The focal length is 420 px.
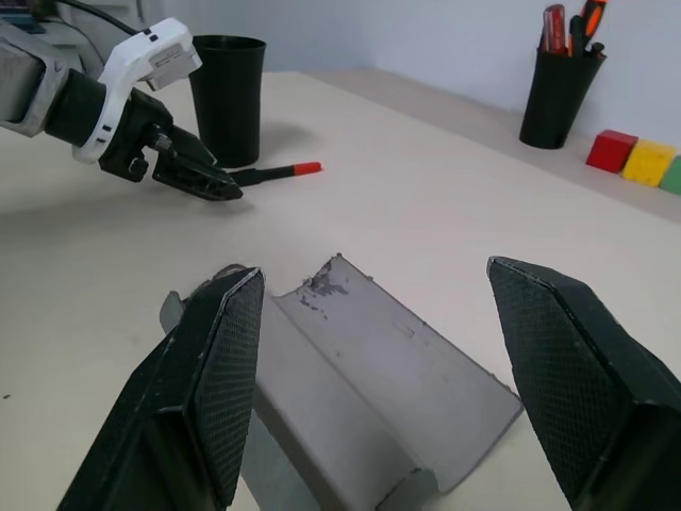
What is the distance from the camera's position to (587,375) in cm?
6.5

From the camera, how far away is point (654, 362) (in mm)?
62

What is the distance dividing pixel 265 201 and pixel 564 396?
0.34 m

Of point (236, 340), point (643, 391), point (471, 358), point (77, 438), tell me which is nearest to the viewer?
point (643, 391)

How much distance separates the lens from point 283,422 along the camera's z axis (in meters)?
0.19

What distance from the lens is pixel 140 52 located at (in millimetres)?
289

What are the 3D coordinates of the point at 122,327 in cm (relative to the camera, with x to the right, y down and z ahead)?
(-12.7, 4.4, 24.7)

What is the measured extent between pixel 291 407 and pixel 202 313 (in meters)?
0.14

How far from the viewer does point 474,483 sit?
0.19 metres

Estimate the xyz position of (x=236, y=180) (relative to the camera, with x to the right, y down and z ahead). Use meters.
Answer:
(-0.096, -0.070, 0.400)

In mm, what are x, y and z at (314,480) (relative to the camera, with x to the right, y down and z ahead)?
(-9, 89, 163)

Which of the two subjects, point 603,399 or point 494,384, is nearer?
point 603,399

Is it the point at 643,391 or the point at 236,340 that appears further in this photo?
the point at 236,340

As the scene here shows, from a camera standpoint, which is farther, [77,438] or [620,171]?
[620,171]

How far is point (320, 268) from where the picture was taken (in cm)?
29.6

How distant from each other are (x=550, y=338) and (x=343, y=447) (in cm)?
13.6

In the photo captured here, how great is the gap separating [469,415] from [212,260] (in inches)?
7.90

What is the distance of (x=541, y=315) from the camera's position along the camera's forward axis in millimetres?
78

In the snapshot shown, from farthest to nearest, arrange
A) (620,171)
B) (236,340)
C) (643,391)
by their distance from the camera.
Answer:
(620,171)
(236,340)
(643,391)

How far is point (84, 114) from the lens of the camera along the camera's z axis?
28.5cm

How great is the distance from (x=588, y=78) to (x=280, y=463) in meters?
0.58

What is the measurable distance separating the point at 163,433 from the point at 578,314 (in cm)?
6.8

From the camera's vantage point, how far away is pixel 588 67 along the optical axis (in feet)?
1.66
